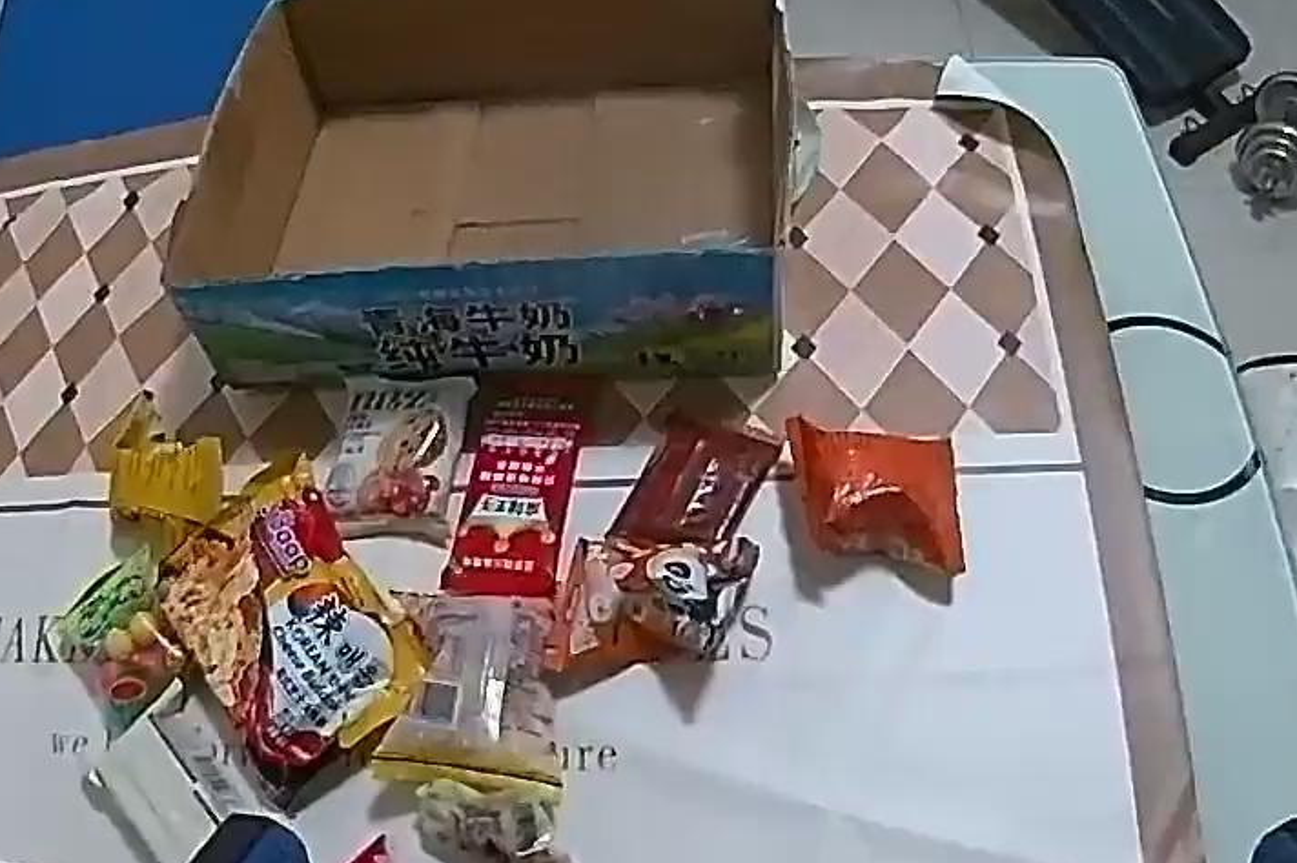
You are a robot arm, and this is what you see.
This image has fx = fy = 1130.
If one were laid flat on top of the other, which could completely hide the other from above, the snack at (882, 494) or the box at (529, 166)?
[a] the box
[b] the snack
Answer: [a]
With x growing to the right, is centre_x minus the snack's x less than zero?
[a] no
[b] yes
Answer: [b]
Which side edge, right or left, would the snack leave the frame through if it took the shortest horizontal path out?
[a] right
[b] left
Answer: [a]
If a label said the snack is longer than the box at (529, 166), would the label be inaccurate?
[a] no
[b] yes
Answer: [b]
